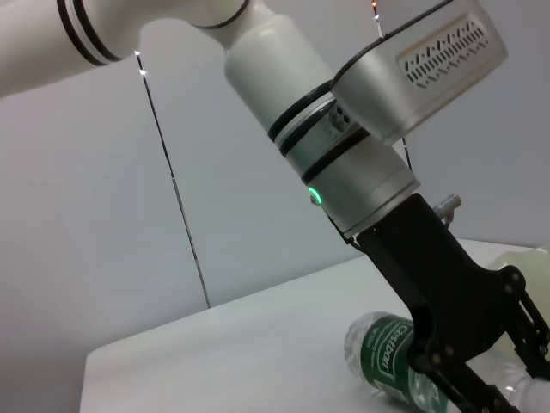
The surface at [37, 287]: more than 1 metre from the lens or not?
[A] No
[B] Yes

A

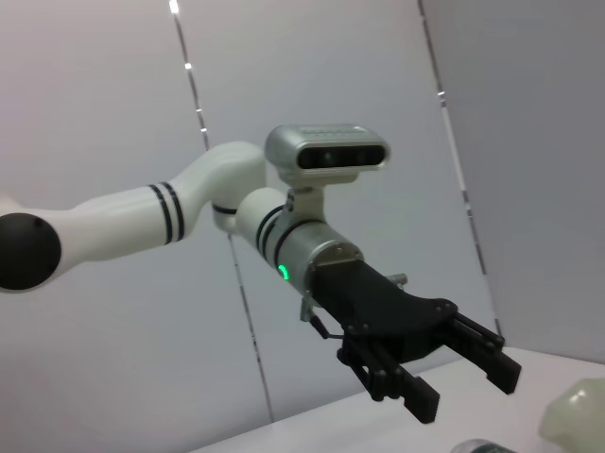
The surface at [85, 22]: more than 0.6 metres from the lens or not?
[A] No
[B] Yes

B

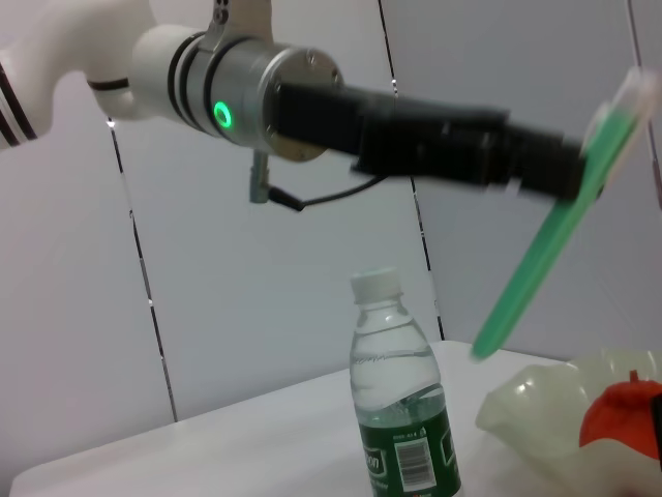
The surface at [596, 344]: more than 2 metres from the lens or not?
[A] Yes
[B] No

B

